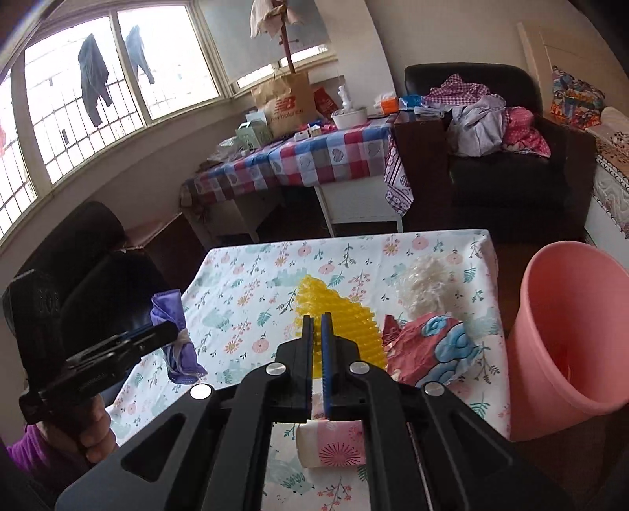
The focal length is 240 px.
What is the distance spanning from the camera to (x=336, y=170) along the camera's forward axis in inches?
38.30

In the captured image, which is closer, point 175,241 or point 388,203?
point 175,241

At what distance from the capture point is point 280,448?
17.6cm

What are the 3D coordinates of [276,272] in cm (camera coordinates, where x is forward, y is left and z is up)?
(39.1, 6.4, -2.1)

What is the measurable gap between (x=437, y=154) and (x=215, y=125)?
61.76 inches

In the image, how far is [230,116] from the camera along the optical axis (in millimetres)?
1620

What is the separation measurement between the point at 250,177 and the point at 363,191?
0.572 meters

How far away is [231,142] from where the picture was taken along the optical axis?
1273 millimetres

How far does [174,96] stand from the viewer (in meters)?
1.231

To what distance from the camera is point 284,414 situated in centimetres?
6.6

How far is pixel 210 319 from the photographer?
350mm

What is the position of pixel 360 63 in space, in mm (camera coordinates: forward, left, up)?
(1057, -261, 1144)

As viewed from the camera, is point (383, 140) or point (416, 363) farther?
point (383, 140)

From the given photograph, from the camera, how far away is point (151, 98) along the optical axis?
1067 mm

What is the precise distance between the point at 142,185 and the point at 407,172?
1410mm

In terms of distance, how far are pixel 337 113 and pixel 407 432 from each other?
1.233 metres

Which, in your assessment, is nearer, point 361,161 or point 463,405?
point 463,405

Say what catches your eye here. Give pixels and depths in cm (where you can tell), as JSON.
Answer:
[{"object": "pink plastic waste bin", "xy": [570, 334]}, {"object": "yellow foam mesh fruit sleeve", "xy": [338, 318]}, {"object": "pink patterned paper cup", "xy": [332, 444], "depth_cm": 14.4}]
